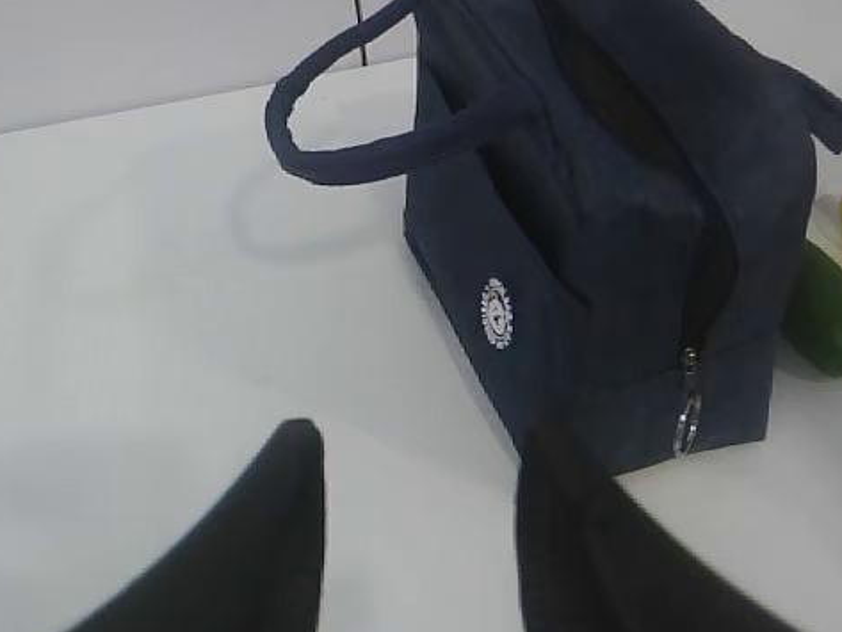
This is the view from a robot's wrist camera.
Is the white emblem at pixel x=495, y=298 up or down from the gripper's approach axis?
down
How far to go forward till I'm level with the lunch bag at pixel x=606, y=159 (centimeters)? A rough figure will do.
about 23cm
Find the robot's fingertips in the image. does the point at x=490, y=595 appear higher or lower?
lower
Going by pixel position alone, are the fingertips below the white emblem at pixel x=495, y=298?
yes
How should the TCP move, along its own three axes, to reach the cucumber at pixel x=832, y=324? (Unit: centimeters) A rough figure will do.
22cm right, 13cm down, 32cm forward
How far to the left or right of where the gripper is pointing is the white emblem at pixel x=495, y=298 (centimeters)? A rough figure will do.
4cm right
